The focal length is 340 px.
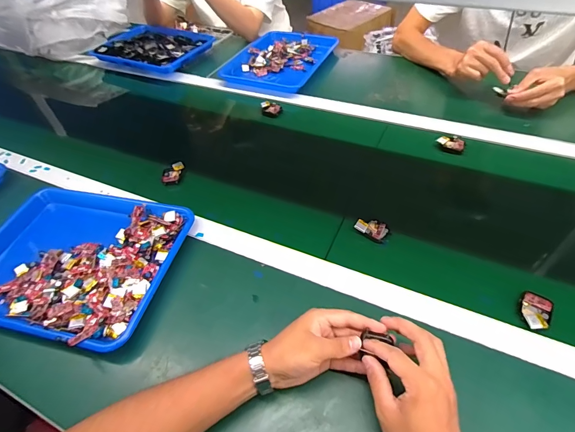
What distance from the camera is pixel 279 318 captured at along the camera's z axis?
0.478 metres

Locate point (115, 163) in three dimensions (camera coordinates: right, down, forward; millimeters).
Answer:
(-915, -277, 1809)

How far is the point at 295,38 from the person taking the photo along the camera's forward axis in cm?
102.3

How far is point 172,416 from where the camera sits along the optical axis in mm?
346

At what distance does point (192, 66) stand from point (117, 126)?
972 mm

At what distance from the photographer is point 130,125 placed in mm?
1817

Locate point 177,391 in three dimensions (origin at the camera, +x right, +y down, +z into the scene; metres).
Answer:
(-0.118, 0.189, 0.364)

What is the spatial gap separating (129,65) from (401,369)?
3.335ft

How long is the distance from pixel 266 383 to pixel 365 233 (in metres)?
0.274

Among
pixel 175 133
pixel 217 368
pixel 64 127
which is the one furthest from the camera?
pixel 175 133

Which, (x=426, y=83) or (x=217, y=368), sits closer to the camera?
(x=217, y=368)

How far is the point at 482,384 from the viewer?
398 millimetres

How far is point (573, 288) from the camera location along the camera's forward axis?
477 millimetres

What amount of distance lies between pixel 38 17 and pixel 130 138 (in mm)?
876

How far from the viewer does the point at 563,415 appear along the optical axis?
1.196ft

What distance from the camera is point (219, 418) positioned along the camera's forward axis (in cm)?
36.8

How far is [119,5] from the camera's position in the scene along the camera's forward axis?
1095 millimetres

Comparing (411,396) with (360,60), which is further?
(360,60)

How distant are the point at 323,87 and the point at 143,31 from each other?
0.653 m

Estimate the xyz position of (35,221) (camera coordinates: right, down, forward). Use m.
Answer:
(-0.455, 0.010, 0.617)

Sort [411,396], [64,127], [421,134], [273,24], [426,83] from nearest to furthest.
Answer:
[411,396], [421,134], [426,83], [273,24], [64,127]

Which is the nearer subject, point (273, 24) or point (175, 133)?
point (273, 24)

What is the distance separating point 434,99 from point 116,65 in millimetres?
896
